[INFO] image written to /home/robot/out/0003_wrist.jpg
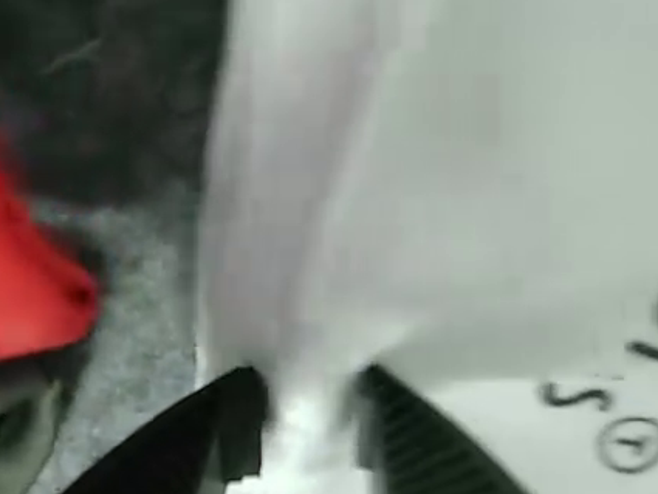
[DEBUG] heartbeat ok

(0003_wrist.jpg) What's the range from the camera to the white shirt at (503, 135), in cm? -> 9.0cm.
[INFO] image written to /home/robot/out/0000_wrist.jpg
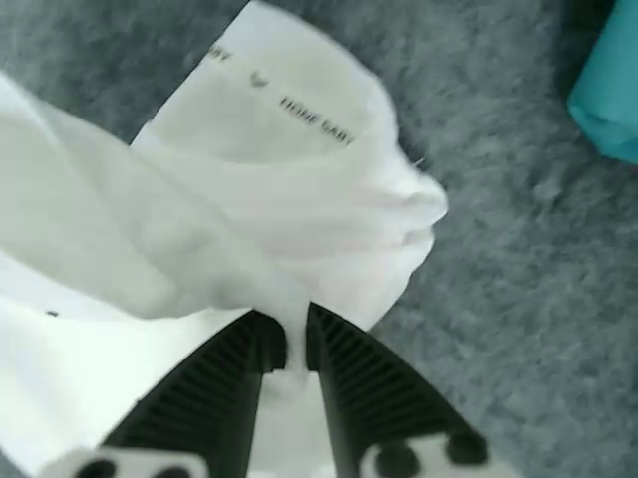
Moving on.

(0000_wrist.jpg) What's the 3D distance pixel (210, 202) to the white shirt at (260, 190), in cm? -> 1.8cm.
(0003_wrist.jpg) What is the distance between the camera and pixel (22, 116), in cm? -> 8.7cm.
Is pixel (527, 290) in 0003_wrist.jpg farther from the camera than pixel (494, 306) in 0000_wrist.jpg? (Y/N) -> N.
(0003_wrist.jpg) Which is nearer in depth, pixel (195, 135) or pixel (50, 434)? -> Pixel (195, 135).
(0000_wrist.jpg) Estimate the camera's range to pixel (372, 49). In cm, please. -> 16.7cm.
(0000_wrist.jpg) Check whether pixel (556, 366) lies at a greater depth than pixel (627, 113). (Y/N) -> Y.
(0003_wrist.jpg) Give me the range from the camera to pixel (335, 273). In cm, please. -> 10.1cm.
